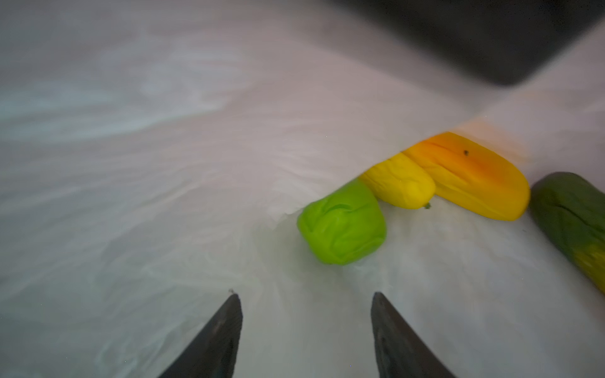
How far away does the long orange-yellow fruit at (471, 176) sit from the point where this was shot?
a. 5 inches
b. 3 inches
c. 8 inches
Answer:
c.
How far away does the yellow fruit at (398, 185) sit from the point where this was shot?
a. 8 inches
b. 16 inches
Answer:
a.
How far away does the surface at (390, 267) sit from the point where this was shot?
a. 29 inches
b. 15 inches
c. 8 inches
Answer:
c.
How far away does the surface at (541, 213) sit from the point where this was shot?
a. 8 inches
b. 16 inches
c. 34 inches
Answer:
a.
How far away does the surface at (554, 141) sit from the point where this was shot?
a. 10 inches
b. 14 inches
c. 7 inches
d. 21 inches
Answer:
a.
How far away does the surface at (437, 282) sit from the point where this was shot?
a. 31 inches
b. 15 inches
c. 4 inches
d. 7 inches
Answer:
d.
how far away is the surface at (212, 340) from the camera in this shot
a. 4 inches
b. 3 inches
Answer:
b.
What is the distance between the camera and the surface at (352, 238)?
a. 11 inches
b. 7 inches
Answer:
b.
